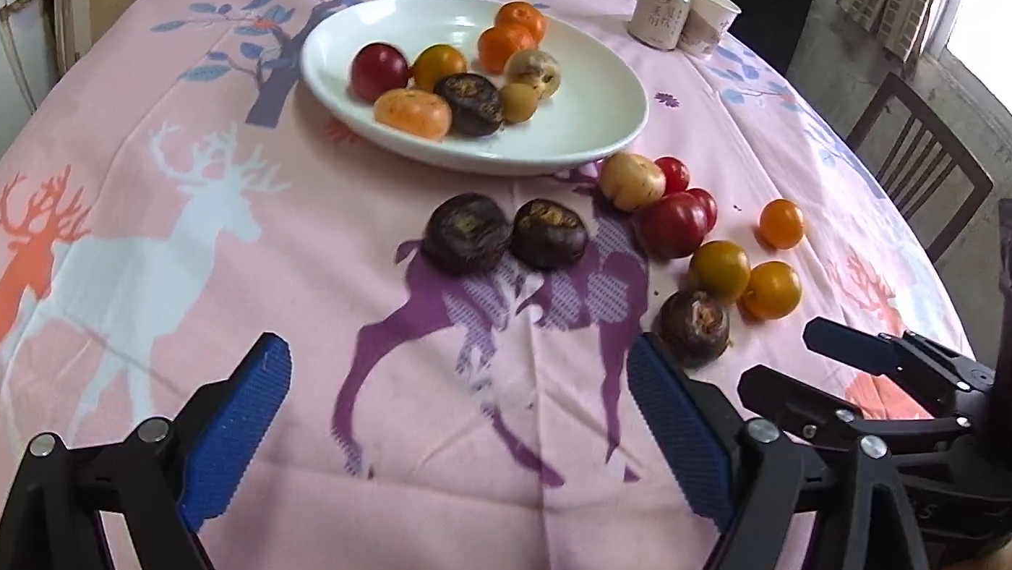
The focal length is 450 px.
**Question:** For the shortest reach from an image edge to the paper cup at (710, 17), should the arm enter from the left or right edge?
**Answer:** right

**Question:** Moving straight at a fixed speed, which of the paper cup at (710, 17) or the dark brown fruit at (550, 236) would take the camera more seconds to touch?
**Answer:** the paper cup

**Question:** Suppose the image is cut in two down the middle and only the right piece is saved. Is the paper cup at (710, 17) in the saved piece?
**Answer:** yes

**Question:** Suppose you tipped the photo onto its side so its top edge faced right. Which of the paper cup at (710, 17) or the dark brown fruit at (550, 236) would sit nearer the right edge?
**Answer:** the paper cup

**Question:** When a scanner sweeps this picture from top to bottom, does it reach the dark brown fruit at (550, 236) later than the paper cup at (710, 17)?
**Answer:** yes

